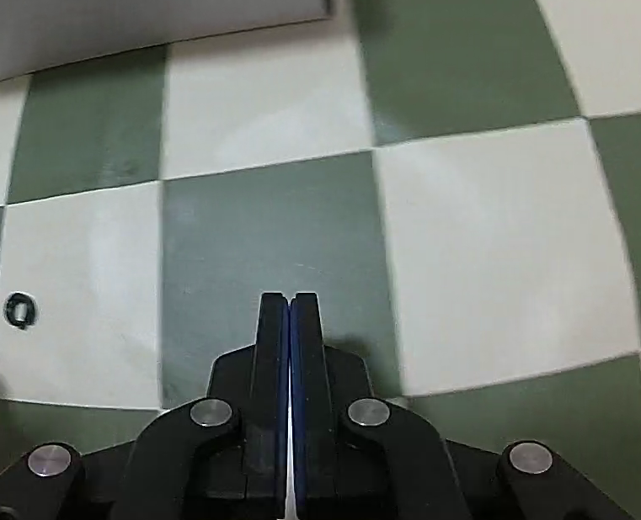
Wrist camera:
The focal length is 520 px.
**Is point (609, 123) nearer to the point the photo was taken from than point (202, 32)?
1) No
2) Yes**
2) Yes

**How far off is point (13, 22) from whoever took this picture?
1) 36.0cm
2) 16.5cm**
2) 16.5cm

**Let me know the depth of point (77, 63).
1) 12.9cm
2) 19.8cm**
2) 19.8cm

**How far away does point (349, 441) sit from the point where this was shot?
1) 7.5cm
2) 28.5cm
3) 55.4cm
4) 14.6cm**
1) 7.5cm

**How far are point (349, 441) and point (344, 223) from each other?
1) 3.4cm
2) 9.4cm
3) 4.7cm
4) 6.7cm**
2) 9.4cm

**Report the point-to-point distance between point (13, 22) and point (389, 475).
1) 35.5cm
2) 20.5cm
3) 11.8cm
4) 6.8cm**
2) 20.5cm

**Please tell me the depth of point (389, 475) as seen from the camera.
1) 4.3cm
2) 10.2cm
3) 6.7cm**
3) 6.7cm

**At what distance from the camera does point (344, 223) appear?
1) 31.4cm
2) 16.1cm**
2) 16.1cm

